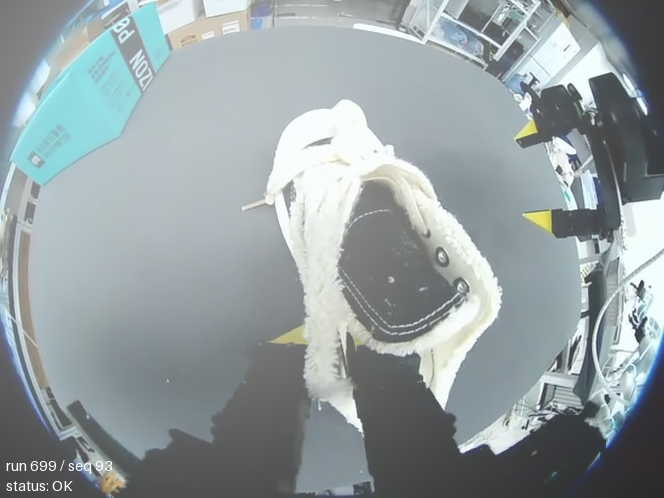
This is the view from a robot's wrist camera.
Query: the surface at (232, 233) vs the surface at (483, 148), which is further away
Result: It's the surface at (483, 148).
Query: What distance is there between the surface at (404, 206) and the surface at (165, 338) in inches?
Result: My estimate is 8.0 inches.
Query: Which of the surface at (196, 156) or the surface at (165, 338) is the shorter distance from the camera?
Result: The surface at (165, 338) is in front.
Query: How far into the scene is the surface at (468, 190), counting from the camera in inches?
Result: Somewhere near 8.2 inches.
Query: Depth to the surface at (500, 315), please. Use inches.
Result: About 7.2 inches from the camera.
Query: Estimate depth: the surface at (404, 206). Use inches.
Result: It's about 3.7 inches away.
